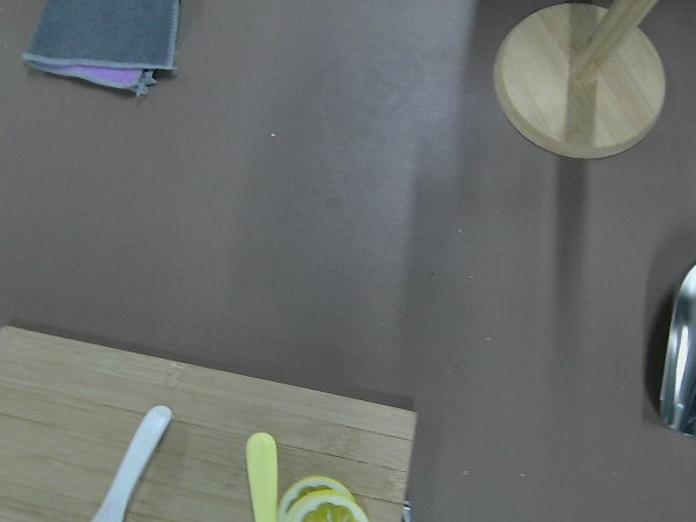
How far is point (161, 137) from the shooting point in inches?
18.57

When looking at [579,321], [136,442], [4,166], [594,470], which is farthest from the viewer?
[4,166]

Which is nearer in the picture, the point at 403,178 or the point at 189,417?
the point at 189,417

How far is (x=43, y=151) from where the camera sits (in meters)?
0.468

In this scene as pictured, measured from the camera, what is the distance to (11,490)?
38.4cm

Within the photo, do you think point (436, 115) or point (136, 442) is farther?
point (436, 115)

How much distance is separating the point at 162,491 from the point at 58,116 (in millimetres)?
333

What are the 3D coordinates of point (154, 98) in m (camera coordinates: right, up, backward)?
(-0.173, 0.146, -0.481)

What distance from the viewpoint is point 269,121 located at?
0.476m

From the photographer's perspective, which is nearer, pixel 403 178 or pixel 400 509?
pixel 400 509

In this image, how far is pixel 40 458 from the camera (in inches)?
15.35

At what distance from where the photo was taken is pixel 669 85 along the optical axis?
484mm

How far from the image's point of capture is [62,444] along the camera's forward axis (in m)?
0.392

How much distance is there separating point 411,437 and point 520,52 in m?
0.343

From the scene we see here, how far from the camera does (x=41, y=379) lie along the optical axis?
40.4 cm

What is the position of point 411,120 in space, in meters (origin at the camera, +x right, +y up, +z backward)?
(0.056, 0.125, -0.477)

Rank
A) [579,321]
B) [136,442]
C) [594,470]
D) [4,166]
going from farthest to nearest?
[4,166]
[579,321]
[594,470]
[136,442]

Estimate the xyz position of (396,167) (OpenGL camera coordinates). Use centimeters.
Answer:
(4.2, 8.1, -46.5)

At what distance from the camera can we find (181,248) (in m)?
0.447

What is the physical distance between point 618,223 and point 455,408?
20.9 cm

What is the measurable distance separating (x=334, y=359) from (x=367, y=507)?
0.110m

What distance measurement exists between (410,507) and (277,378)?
0.137 metres

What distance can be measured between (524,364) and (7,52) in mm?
535
